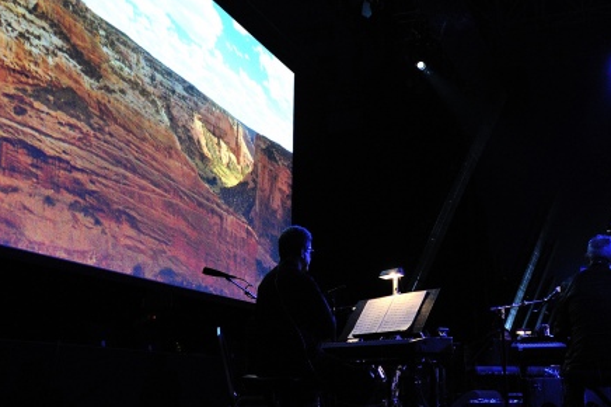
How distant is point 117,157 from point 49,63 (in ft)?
2.81

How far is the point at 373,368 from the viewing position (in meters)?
4.45

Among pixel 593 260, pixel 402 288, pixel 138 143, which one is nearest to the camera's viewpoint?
pixel 593 260

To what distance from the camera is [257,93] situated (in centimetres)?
739

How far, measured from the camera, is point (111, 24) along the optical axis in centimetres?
534

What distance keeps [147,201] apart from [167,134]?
2.23ft

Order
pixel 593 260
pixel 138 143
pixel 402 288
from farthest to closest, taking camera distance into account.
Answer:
1. pixel 402 288
2. pixel 138 143
3. pixel 593 260

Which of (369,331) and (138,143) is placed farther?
(138,143)

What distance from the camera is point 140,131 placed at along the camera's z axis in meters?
5.55

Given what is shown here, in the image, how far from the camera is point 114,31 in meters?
5.37

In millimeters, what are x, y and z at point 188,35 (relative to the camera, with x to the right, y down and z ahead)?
(-1068, -1527, 6295)

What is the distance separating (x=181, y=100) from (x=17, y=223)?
209cm

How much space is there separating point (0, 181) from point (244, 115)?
311 cm

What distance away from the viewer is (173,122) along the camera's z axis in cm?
594

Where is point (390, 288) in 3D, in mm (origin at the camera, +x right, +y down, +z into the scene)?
(1131, 1134, 9160)

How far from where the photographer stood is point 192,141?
6170 millimetres

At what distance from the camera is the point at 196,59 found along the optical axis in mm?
6363

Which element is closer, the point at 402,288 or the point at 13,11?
the point at 13,11

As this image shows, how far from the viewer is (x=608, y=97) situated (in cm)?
1053

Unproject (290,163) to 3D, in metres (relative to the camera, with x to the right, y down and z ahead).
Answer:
(-0.17, -0.47, 8.05)

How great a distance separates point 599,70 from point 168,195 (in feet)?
24.1

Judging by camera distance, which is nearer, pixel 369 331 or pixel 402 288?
pixel 369 331

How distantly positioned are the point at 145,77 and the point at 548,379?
4.34m
